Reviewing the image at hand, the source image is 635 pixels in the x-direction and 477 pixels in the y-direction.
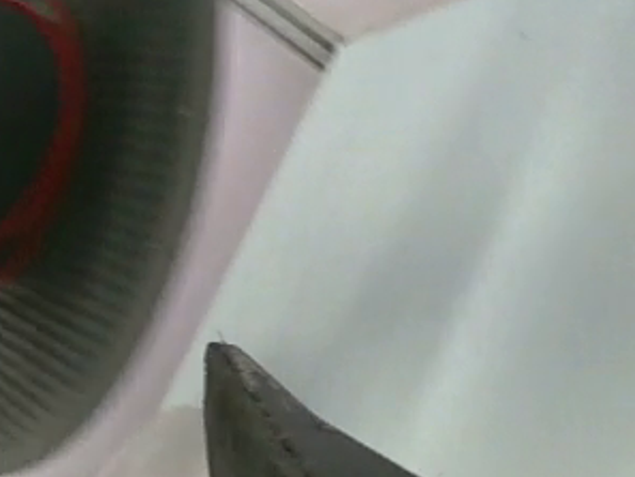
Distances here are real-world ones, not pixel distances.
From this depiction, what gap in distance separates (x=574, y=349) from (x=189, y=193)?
344 millimetres

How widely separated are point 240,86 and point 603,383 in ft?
1.833

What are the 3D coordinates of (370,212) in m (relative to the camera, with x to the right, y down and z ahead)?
(0.036, -0.019, 0.725)

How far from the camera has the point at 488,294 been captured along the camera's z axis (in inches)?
22.80

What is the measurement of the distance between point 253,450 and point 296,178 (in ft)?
2.439

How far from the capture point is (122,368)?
20.7cm

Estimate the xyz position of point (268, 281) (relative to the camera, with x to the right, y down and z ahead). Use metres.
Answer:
(-0.044, 0.036, 0.791)

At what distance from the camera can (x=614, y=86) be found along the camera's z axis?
1.950 ft

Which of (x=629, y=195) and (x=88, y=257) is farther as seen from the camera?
(x=629, y=195)

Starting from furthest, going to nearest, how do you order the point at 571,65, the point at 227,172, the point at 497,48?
the point at 227,172, the point at 497,48, the point at 571,65

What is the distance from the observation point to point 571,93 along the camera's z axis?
2.045 feet

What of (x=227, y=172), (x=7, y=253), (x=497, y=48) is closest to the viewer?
(x=7, y=253)

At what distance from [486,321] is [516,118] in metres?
0.156

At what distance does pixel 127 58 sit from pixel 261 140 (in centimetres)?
72.7

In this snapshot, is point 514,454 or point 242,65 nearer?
point 514,454

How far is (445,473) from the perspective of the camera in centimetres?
52.5

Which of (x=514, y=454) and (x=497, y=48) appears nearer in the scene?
(x=514, y=454)

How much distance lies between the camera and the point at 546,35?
0.680 meters

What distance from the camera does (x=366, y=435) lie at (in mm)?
590

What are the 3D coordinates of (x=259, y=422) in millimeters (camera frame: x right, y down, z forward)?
(-7, 22, 110)

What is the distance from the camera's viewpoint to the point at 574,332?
0.513 m

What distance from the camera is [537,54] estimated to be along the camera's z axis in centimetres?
67.3

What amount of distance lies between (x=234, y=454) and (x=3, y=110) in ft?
0.472
